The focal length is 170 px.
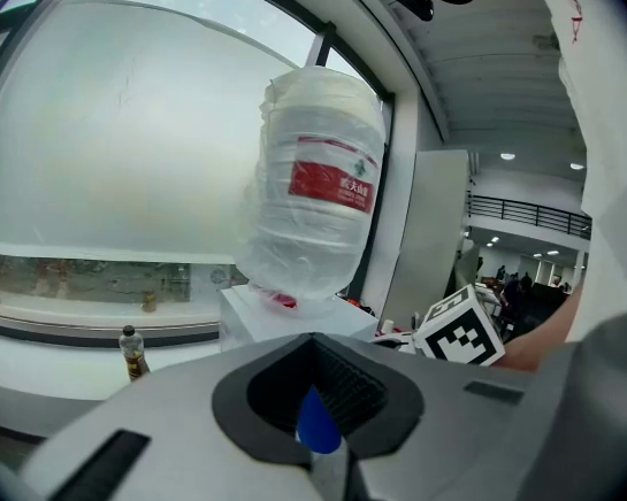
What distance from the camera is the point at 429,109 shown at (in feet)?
4.744

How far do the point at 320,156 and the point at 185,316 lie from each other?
3.254ft

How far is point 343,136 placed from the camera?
0.812 feet

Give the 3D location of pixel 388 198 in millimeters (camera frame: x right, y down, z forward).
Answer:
(647, -454, 1402)

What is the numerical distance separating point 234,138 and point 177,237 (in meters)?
0.526

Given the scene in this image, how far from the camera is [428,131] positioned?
56.93 inches

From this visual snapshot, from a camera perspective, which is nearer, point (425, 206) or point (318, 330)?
point (318, 330)

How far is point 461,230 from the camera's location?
1.047 m

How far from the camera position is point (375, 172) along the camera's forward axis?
302mm

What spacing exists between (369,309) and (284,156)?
1.432m

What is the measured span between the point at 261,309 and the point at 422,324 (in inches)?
11.28

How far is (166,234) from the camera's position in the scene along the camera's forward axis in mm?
608

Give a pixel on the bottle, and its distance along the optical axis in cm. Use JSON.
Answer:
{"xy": [319, 187], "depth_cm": 25.7}

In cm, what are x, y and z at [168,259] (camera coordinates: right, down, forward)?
(-63.1, 3.8, 62.8)

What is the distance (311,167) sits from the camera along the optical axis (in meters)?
0.252

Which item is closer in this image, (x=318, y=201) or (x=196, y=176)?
(x=318, y=201)

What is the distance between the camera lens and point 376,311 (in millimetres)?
1398

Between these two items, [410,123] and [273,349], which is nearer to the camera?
[273,349]
